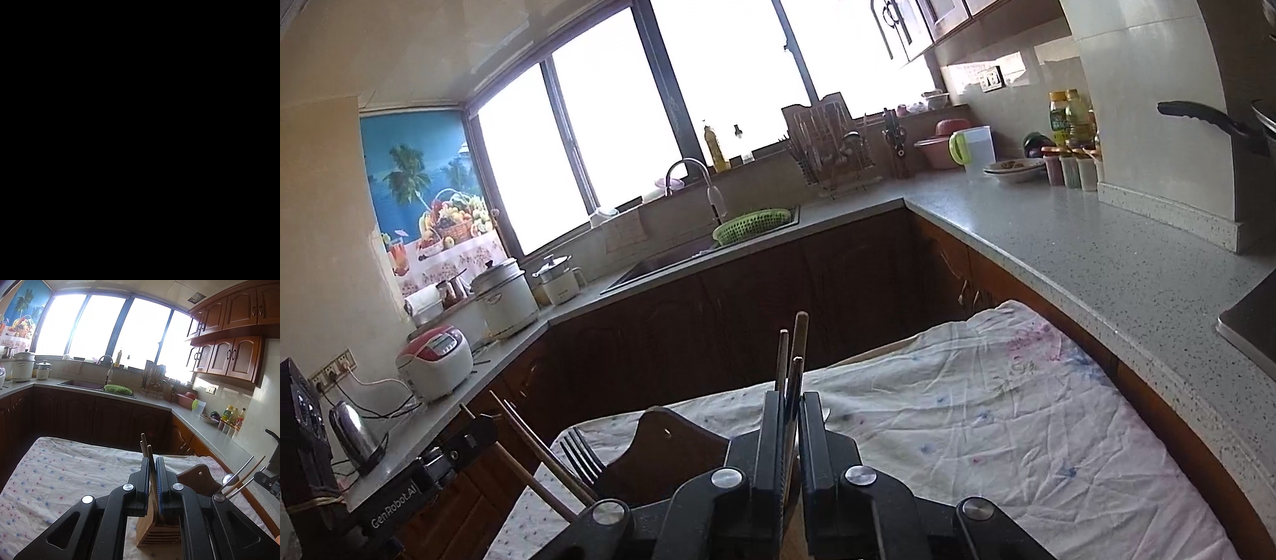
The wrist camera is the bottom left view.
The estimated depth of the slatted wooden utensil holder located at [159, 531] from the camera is 5.2 in.
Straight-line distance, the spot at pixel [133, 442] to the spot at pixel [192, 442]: 24.9 in.
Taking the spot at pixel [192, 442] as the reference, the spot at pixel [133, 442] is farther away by 18.9 in.
